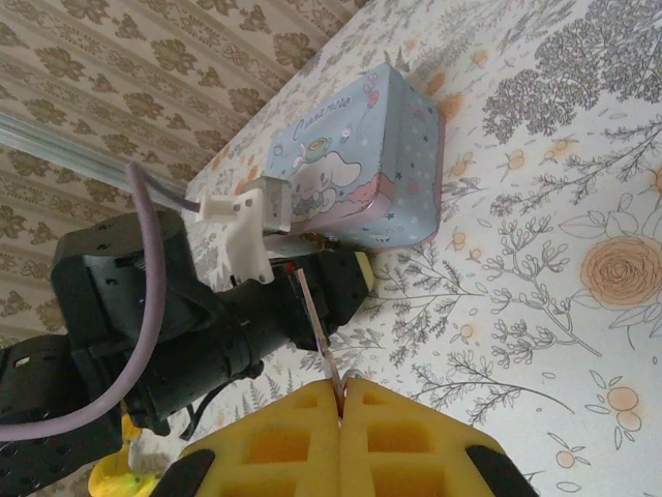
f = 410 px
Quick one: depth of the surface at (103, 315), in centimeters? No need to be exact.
approximately 21 cm
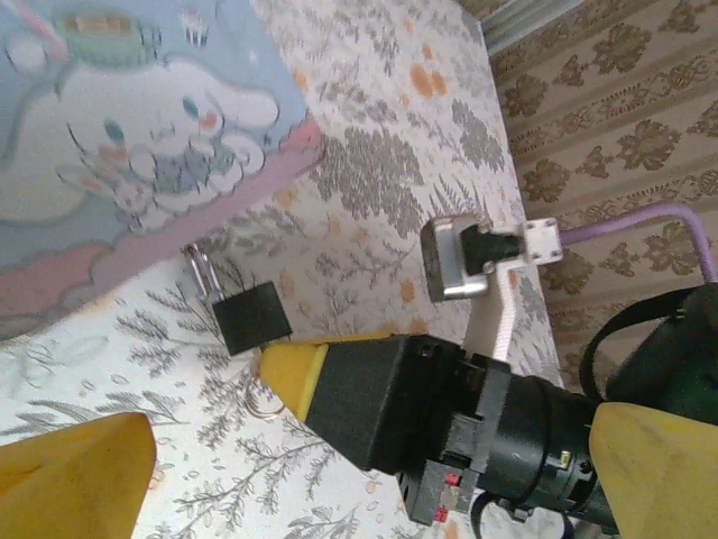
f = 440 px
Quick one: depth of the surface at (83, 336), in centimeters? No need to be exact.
approximately 20 cm
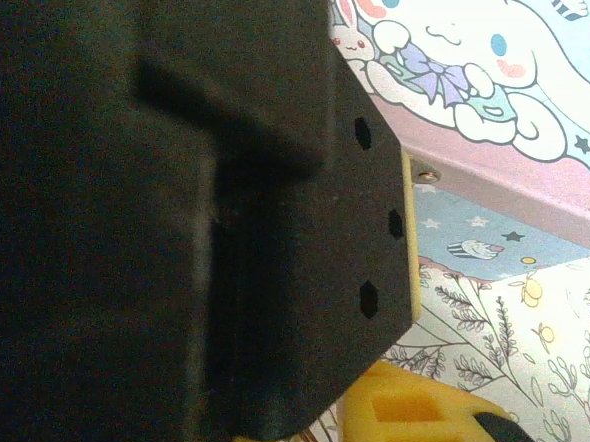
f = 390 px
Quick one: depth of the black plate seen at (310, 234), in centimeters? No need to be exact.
approximately 5 cm
